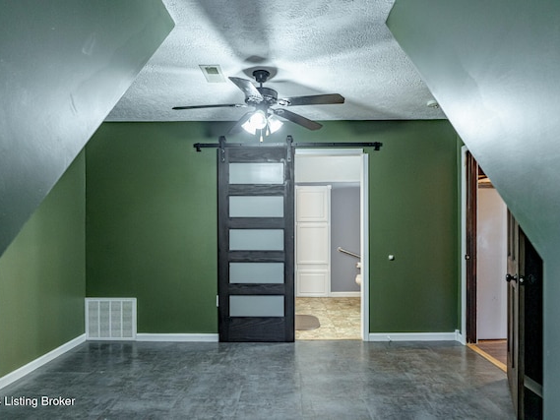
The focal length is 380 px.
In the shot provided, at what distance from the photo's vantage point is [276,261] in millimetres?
4434

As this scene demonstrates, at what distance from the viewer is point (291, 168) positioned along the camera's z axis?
14.6 ft

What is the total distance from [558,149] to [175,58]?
245 centimetres

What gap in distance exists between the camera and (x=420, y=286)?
14.5ft

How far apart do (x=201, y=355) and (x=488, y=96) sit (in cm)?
350

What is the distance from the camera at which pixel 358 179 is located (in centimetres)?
677

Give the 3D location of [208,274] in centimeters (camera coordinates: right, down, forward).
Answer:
(-83, 75, 442)

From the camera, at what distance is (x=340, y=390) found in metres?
3.06

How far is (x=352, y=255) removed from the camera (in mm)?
7205

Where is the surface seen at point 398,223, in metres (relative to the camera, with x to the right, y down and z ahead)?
(1.38, 0.16, 4.46)

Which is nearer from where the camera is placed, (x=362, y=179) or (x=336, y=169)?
(x=362, y=179)

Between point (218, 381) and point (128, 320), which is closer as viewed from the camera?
point (218, 381)

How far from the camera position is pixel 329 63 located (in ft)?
9.40

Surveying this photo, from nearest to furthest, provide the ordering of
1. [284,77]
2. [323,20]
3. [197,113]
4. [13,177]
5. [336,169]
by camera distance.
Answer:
[13,177], [323,20], [284,77], [197,113], [336,169]

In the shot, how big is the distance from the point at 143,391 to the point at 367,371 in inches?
76.1

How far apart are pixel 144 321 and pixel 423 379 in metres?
3.03

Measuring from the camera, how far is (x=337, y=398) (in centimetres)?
292

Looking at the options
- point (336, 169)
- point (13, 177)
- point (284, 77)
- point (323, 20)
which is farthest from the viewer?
point (336, 169)

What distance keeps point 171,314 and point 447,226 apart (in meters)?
3.35

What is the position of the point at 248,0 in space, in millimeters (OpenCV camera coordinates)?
(-171, -1139, 2082)

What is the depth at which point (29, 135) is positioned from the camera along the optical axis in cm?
132

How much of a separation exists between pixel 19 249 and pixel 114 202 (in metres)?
1.23

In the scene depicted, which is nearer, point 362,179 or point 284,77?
point 284,77
